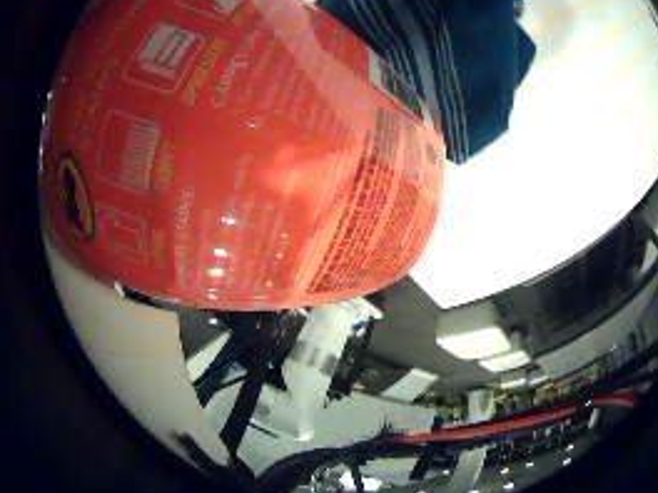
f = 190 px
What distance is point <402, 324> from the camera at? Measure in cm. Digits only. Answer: 176.2
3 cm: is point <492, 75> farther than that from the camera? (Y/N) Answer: Y
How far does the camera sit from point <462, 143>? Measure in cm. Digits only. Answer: 13.1
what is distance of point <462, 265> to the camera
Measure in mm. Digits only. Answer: 307
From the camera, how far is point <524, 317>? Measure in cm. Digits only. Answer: 115.3
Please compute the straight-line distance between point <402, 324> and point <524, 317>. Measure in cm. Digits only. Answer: 117.3
